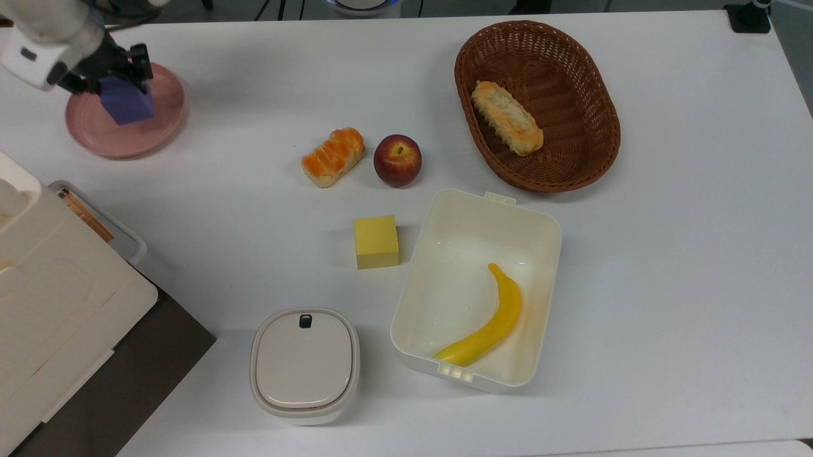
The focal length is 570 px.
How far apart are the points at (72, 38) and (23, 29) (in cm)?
4.9
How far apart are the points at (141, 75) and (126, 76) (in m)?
0.03
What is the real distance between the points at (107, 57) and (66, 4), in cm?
12.2
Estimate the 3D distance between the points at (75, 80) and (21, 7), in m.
0.25
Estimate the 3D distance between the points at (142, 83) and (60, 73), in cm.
18.0
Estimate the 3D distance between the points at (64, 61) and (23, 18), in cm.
8.0
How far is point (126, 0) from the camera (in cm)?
64.2
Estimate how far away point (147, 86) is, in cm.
90.2
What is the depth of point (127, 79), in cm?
84.8
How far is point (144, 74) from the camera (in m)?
0.86
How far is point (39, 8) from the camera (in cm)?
62.5
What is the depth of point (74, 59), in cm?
71.7
